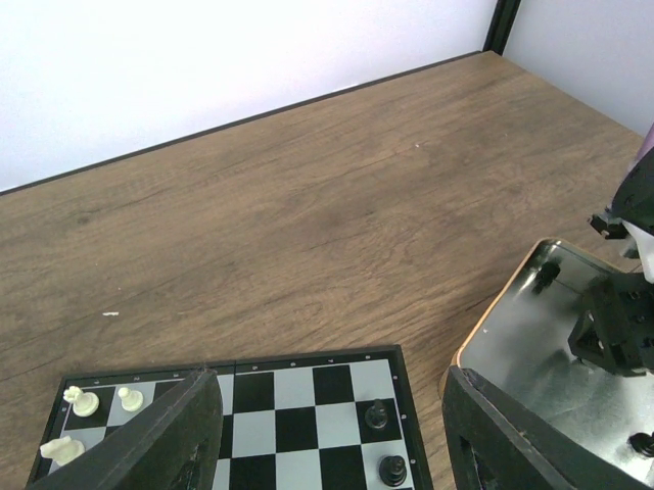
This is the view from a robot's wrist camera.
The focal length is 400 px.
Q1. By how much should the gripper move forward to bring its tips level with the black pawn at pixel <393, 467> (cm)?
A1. approx. 11.9 centimetres

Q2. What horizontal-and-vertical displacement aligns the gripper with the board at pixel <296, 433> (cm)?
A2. 2.7 centimetres to the left / 18.1 centimetres down

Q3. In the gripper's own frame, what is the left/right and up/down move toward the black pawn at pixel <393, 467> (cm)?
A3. 4.4 centimetres to the right / 18.8 centimetres down

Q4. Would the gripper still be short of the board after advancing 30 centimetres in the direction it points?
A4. no

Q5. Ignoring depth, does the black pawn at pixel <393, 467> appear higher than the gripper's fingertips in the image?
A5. no

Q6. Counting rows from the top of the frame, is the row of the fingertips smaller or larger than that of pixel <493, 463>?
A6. smaller

